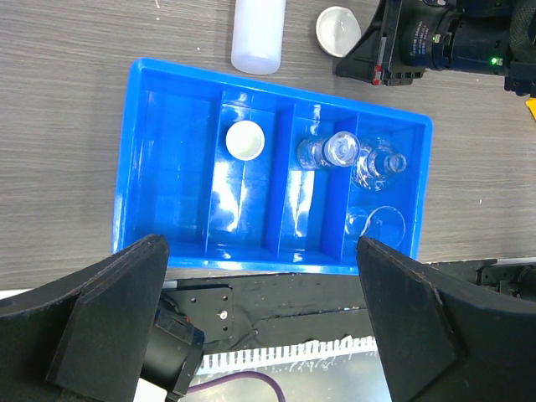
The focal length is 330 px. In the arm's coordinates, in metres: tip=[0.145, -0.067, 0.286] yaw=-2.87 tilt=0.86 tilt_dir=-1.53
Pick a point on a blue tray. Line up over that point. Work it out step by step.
Blue tray: pixel (263, 213)
Spot straight below the gripper: (211, 210)
Error right in the image ≈ 0.072 m
Error up in the image ≈ -0.010 m
Image right, in the arm's axes = (cos(yaw), sin(yaw)) = (cos(-2.87), sin(-2.87)) = (-0.963, -0.268)
Image up, in the arm's axes = (-sin(yaw), cos(yaw)) = (0.268, -0.963)
Move = error right × image right + error up × image up = 0.072 × (-0.963, -0.268) + (-0.010) × (0.268, -0.963) = (-0.072, -0.010) m
Goal = tip + move = (0.145, -0.067) + (-0.072, -0.010) = (0.073, -0.077) m
Distance to move = √((-0.072)² + (-0.010)²) = 0.073 m
Already lined up (within 0.02 m)? 0.073 ≥ 0.02, so no
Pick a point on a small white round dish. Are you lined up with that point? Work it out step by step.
Small white round dish: pixel (337, 25)
Spot straight below the gripper: (211, 210)
Error right in the image ≈ 0.170 m
Error up in the image ≈ 0.237 m
Image right, in the arm's axes = (cos(yaw), sin(yaw)) = (cos(-2.87), sin(-2.87)) = (-0.963, -0.268)
Image up, in the arm's axes = (-sin(yaw), cos(yaw)) = (0.268, -0.963)
Move = error right × image right + error up × image up = 0.170 × (-0.963, -0.268) + 0.237 × (0.268, -0.963) = (-0.100, -0.274) m
Goal = tip + move = (0.145, -0.067) + (-0.100, -0.274) = (0.045, -0.341) m
Distance to move = √((-0.100)² + (-0.274)²) = 0.292 m
Lined up (within 0.02 m)? 0.292 ≥ 0.02, so no
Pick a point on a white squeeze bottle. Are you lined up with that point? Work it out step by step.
White squeeze bottle: pixel (260, 18)
Spot straight below the gripper: (211, 210)
Error right in the image ≈ 0.056 m
Error up in the image ≈ 0.214 m
Image right, in the arm's axes = (cos(yaw), sin(yaw)) = (cos(-2.87), sin(-2.87)) = (-0.963, -0.268)
Image up, in the arm's axes = (-sin(yaw), cos(yaw)) = (0.268, -0.963)
Move = error right × image right + error up × image up = 0.056 × (-0.963, -0.268) + 0.214 × (0.268, -0.963) = (0.003, -0.221) m
Goal = tip + move = (0.145, -0.067) + (0.003, -0.221) = (0.148, -0.288) m
Distance to move = √(0.003² + (-0.221)²) = 0.221 m
Lined up (within 0.02 m)? 0.221 ≥ 0.02, so no
